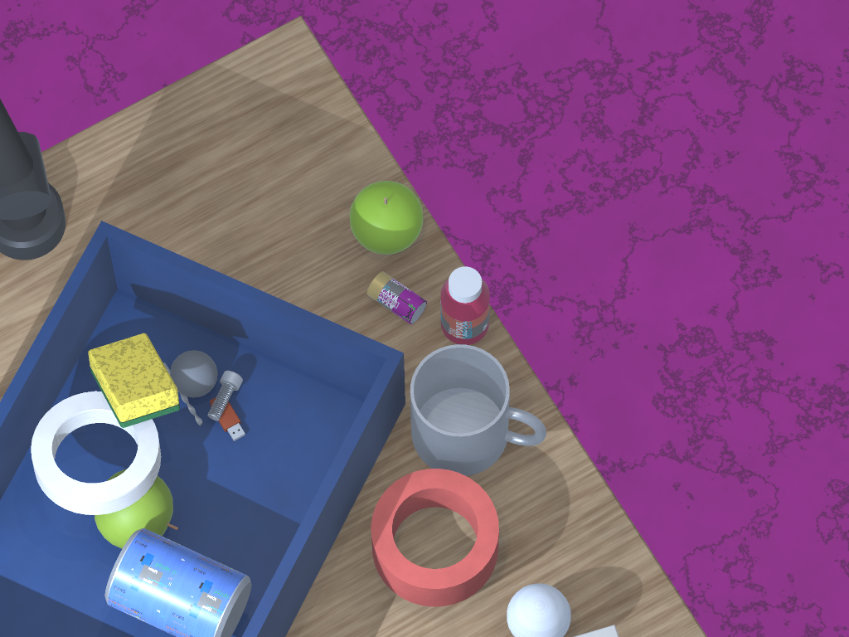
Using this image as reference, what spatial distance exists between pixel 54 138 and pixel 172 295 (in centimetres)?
91.3

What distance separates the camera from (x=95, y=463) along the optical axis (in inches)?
139.25

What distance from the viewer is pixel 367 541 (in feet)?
11.512

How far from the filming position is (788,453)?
14.016ft

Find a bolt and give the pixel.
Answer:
(225, 393)

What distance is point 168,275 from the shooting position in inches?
138.35

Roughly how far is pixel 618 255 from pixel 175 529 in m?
0.996

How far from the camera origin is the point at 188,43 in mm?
4475

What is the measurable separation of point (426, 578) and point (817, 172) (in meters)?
1.128

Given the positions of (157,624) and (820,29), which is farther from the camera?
(820,29)

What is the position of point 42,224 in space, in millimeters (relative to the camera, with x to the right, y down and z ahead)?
(-351, -86, 3596)

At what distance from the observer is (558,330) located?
170.52 inches

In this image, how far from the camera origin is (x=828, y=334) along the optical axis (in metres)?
4.327

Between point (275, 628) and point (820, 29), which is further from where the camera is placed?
point (820, 29)

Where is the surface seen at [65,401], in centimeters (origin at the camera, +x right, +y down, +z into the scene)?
(-31.9, 7.4, 347.1)

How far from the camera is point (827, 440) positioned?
14.033 feet

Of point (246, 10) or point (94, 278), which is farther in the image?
point (246, 10)

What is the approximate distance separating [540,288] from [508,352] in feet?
2.545
